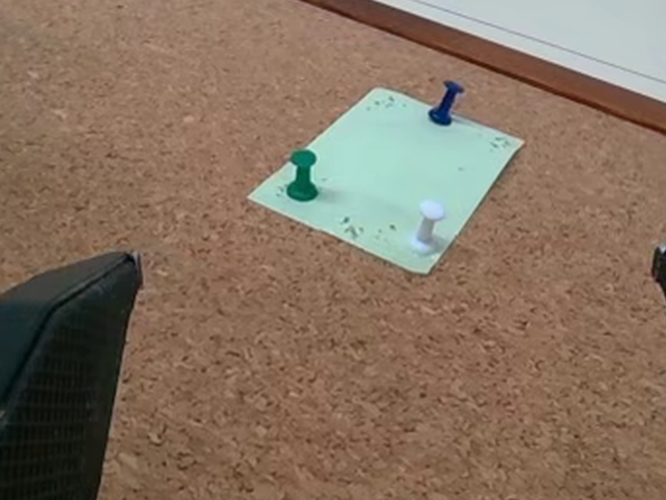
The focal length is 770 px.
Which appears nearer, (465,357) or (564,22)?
(465,357)

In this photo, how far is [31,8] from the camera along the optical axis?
26.3 centimetres

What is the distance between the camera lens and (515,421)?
15.0 cm

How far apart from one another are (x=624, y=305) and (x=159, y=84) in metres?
0.15

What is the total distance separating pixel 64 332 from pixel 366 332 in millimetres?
95

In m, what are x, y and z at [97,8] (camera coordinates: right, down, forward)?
(-0.084, -0.087, 0.269)

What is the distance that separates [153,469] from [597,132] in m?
0.18

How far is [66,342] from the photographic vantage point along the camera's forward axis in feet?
0.25

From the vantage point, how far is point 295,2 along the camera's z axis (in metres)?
0.29

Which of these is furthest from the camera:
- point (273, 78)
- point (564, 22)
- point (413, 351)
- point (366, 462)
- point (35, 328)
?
point (564, 22)

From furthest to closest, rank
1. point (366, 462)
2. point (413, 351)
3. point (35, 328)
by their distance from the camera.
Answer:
point (413, 351) > point (366, 462) > point (35, 328)

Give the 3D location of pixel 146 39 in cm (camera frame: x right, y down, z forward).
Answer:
(-6.3, -7.1, 25.4)

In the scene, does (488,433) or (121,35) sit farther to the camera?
(121,35)

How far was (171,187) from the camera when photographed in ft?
0.64

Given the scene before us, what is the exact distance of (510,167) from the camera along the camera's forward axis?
0.725 ft

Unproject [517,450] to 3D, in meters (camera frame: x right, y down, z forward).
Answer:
(0.035, 0.037, 0.146)

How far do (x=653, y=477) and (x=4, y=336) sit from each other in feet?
0.40

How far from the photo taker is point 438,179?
0.692ft

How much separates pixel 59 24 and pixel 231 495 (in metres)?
0.19

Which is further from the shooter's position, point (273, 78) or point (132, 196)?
point (273, 78)

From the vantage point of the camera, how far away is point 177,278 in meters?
0.17

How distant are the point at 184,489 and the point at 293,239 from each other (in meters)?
0.07

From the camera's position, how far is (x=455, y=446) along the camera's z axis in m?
0.14
